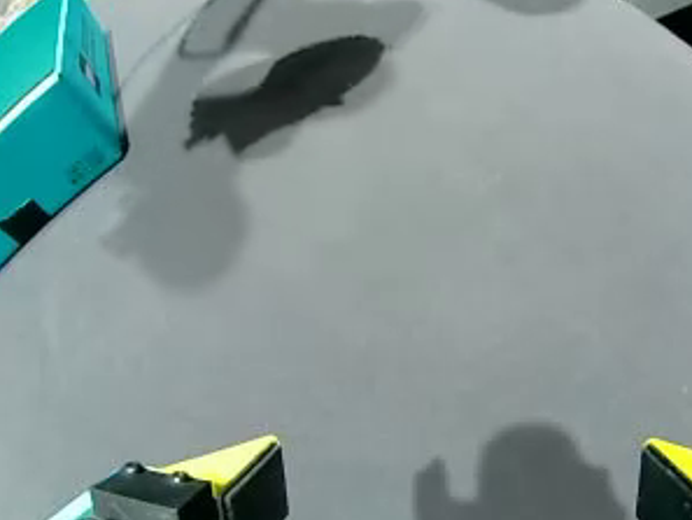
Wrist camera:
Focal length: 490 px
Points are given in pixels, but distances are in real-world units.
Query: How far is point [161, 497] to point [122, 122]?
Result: About 0.616 m
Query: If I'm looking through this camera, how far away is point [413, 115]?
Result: About 0.458 m
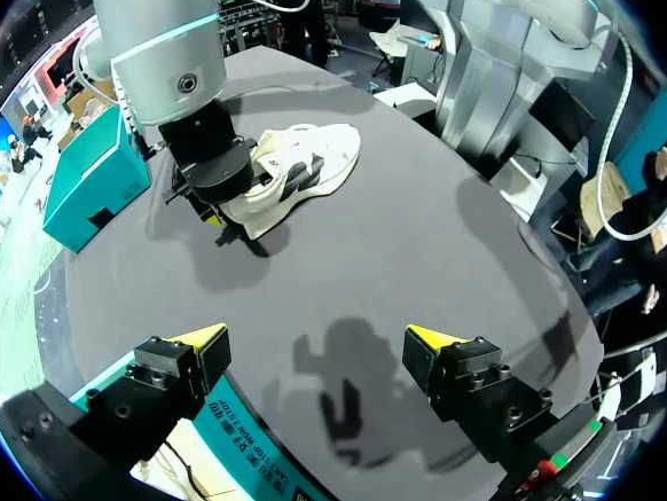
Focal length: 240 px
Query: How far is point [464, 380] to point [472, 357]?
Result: About 0.008 m
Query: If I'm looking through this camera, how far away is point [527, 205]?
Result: About 0.693 m
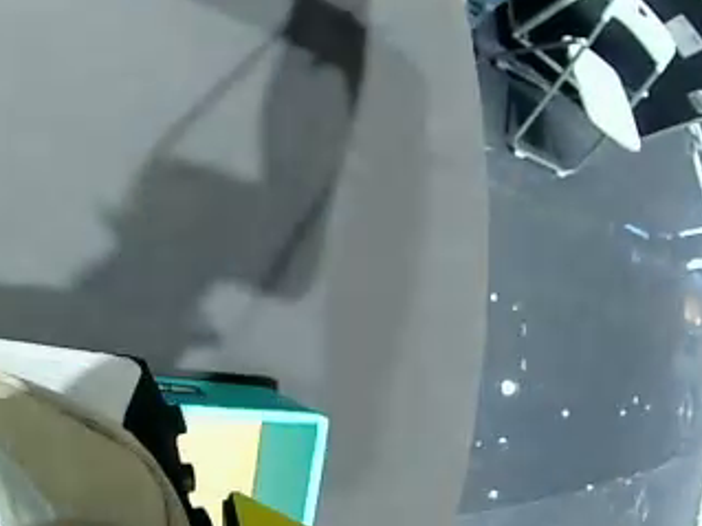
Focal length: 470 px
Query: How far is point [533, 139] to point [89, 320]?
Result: About 1.900 m
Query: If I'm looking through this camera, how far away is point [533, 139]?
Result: About 1.851 m
